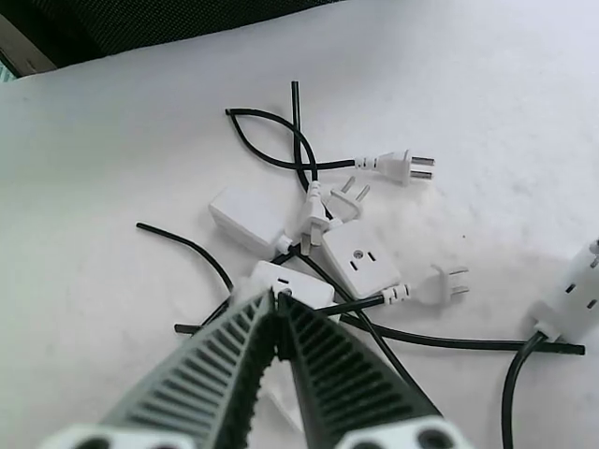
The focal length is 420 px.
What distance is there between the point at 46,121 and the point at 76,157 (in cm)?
4.5

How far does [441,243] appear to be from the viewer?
9.55 inches

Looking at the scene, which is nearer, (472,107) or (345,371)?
(345,371)

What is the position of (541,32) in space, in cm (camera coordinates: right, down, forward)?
(18.2, -13.6, 30.9)

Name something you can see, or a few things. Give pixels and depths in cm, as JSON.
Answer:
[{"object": "slotted socket", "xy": [363, 257], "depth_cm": 22.9}]

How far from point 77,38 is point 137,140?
119mm

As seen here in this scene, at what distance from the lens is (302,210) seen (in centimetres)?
24.7

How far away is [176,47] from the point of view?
32.8cm

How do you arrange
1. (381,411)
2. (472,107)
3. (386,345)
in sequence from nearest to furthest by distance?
(381,411), (386,345), (472,107)

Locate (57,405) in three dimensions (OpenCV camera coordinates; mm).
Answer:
(-121, 96, 222)

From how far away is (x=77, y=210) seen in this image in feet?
0.895

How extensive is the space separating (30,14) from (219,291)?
0.256 meters

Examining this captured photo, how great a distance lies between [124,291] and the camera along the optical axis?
0.246m

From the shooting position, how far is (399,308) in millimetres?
228

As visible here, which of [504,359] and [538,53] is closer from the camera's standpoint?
[504,359]

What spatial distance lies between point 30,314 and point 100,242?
0.055 meters

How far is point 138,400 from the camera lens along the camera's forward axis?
0.293ft

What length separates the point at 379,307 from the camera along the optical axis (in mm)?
229
